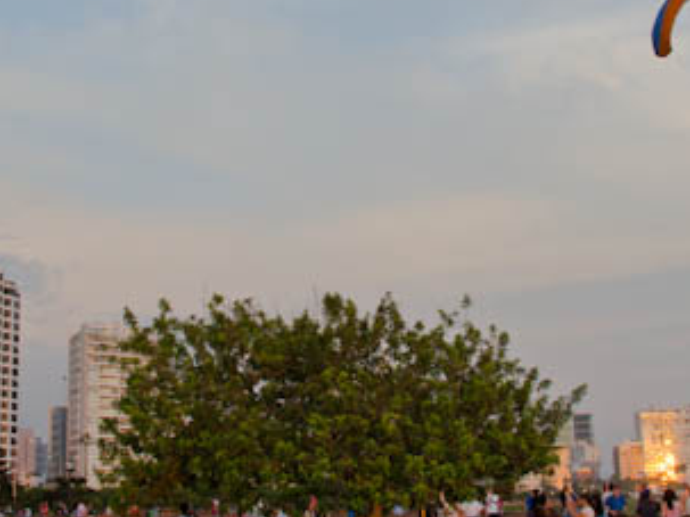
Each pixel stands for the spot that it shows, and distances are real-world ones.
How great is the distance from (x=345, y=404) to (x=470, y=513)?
72.2 feet

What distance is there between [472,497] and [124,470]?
526 centimetres

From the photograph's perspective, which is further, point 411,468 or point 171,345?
point 171,345

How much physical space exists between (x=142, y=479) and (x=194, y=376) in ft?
5.52

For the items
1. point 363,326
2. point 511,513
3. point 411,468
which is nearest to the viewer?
point 411,468

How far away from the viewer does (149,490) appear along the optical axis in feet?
55.4

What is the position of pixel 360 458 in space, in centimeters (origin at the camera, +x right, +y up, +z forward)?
(23, -271, 1489)

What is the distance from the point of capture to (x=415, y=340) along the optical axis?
16.6 m

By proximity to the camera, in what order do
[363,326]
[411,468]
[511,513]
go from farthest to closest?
[511,513] > [363,326] > [411,468]

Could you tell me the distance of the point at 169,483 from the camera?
55.0ft

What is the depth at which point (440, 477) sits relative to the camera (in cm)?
1437

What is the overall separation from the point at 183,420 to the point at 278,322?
2.02m

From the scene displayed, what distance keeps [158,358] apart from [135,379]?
1.76 ft

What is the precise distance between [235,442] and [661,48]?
999 cm

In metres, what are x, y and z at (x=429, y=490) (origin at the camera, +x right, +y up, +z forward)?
(1.12, -3.06, 14.47)

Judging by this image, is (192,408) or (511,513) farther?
(511,513)

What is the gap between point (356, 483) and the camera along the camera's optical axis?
47.7ft

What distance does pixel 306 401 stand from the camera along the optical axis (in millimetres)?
16384

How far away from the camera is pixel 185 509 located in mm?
22350

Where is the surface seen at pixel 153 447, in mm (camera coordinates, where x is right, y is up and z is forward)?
(-2802, -2778, 16423)

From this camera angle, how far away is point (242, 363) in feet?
56.1

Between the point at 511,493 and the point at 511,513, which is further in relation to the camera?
the point at 511,513

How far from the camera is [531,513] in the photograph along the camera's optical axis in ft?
49.3
